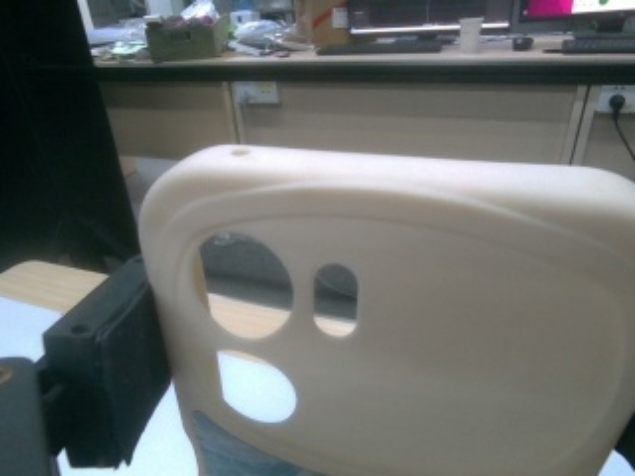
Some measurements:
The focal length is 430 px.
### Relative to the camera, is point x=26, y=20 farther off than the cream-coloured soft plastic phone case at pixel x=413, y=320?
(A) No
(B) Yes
B

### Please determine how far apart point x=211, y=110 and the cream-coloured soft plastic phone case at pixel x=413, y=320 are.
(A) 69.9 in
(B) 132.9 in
A

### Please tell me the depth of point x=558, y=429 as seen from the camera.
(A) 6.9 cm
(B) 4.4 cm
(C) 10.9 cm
A

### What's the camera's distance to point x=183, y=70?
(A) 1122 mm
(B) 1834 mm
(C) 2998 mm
A

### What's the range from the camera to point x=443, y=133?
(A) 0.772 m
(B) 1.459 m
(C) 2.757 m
B

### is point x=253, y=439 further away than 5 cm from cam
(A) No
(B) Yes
B

